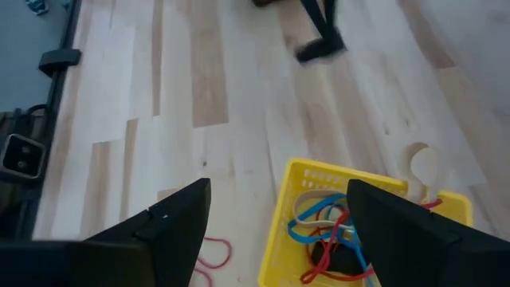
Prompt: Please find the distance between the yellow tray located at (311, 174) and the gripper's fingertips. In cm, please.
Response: ~14 cm

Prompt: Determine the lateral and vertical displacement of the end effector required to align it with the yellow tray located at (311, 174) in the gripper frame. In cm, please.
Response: right by 4 cm; down by 6 cm

